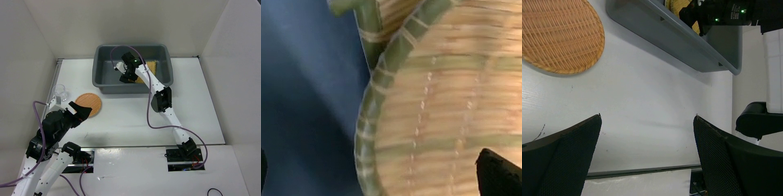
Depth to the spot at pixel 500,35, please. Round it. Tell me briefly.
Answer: 0.17 m from the camera.
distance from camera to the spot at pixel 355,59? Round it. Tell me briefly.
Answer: Somewhere near 0.17 m.
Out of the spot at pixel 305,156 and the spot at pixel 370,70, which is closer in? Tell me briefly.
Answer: Looks like the spot at pixel 370,70.
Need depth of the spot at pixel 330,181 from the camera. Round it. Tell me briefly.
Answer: 0.20 m from the camera.
